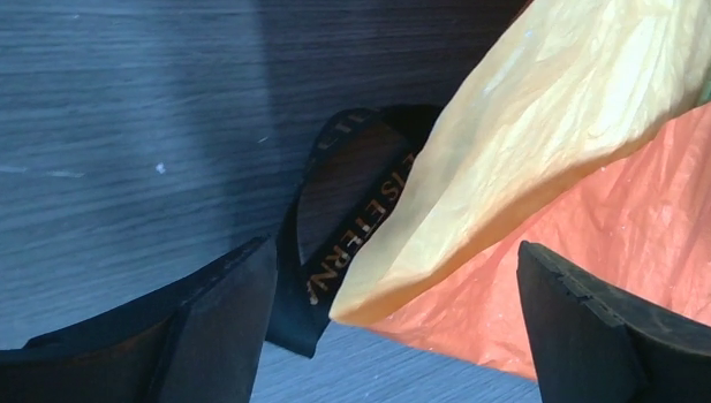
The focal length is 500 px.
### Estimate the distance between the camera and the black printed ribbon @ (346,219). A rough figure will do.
21 centimeters

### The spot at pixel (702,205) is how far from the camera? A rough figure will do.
32 centimeters

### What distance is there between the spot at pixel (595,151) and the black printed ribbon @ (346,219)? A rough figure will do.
15 centimeters

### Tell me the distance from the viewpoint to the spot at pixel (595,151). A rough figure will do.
26 centimeters

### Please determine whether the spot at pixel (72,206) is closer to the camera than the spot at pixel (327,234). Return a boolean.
true

